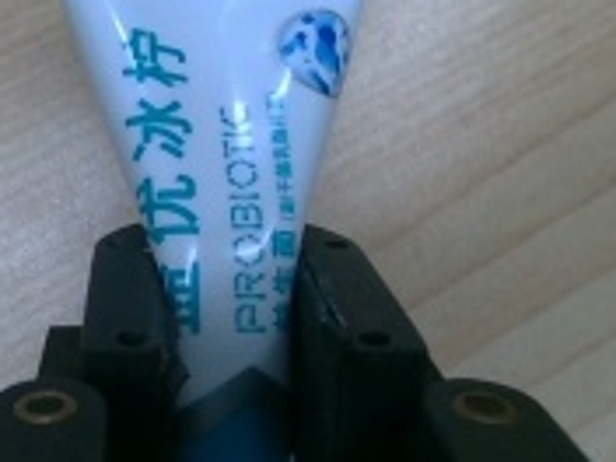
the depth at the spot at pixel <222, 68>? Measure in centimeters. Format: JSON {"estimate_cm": 8}
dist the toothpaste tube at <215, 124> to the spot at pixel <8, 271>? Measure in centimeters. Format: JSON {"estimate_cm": 5}
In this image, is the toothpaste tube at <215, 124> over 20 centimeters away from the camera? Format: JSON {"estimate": false}
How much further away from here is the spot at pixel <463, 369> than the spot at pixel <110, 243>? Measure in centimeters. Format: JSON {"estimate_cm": 2}
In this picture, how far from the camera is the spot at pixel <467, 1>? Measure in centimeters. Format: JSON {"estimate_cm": 13}
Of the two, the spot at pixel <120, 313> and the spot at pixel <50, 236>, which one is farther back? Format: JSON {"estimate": "spot at pixel <50, 236>"}
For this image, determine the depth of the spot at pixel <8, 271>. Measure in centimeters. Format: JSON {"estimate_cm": 11}
